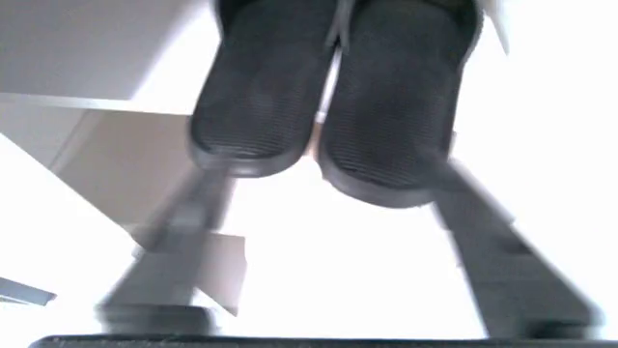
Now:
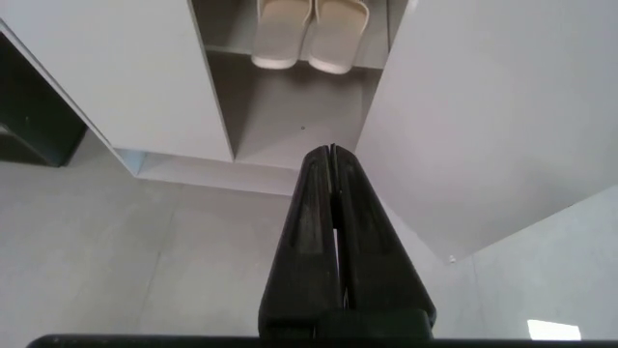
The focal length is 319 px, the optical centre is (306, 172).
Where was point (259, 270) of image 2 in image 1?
out of view
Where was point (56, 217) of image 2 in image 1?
out of view
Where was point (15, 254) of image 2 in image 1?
out of view
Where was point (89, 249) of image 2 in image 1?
out of view
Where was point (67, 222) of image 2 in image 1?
out of view
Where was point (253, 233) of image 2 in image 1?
out of view
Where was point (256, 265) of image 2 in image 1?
out of view
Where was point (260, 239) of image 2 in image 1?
out of view
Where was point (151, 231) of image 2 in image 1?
out of view
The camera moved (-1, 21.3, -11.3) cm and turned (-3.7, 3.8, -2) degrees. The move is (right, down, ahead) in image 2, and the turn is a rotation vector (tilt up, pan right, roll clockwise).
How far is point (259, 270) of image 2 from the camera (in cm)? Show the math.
Match in image 1: out of view, so can't triangulate
Estimated depth ≈ 70.5 cm
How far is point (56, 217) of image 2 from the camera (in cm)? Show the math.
Match in image 1: out of view, so can't triangulate
Estimated depth ≈ 76.2 cm
